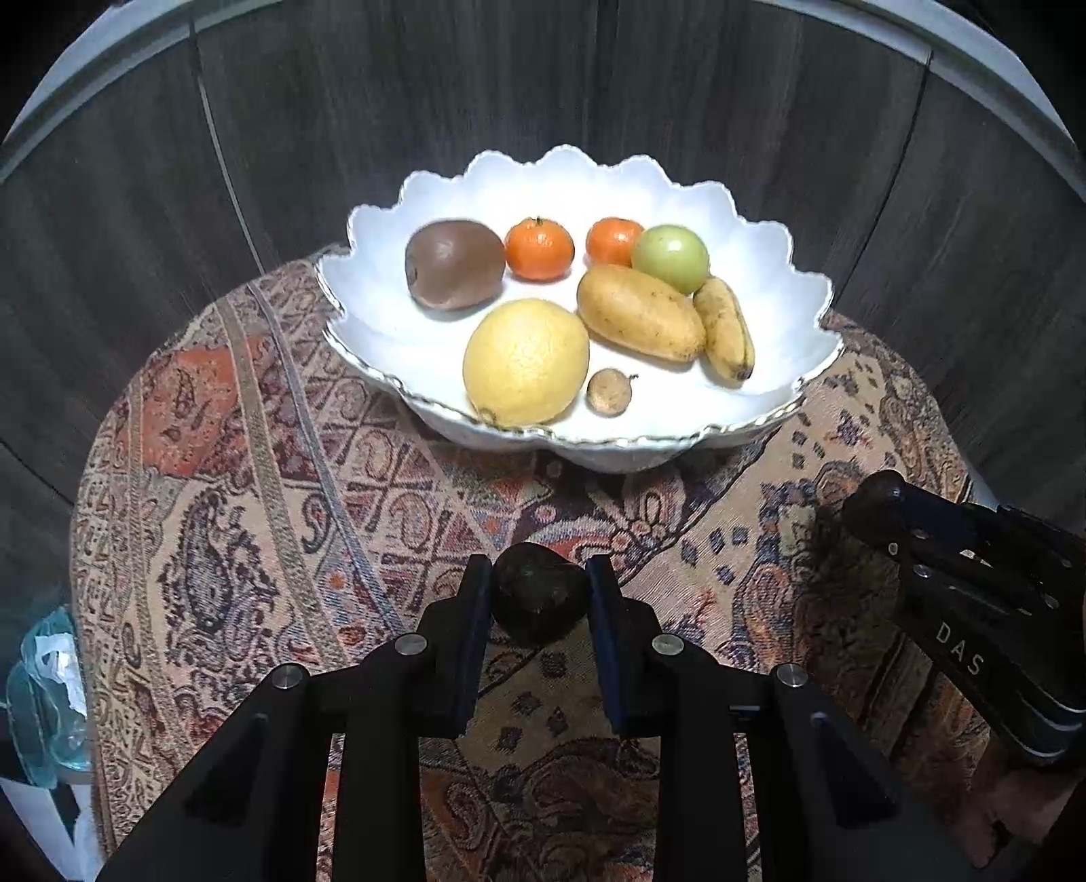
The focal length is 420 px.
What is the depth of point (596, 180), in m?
0.273
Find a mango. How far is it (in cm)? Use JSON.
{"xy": [642, 313], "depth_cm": 20.1}
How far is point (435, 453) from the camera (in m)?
0.196
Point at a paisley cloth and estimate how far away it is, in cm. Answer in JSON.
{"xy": [238, 475], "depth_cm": 18.5}
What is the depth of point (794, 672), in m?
0.063
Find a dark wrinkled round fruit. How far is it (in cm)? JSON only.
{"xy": [540, 602], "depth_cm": 10.1}
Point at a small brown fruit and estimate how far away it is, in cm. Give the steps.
Pixel: (609, 392)
Opposite edges: (601, 415), (616, 370)
Size in pixels = √((616 − 601)² + (415 − 370)²) = 47 px
Real size ≈ 2.3 cm
Depth = focal length × real size / size in pixels = 420 × 2.3 / 47 = 20.6 cm
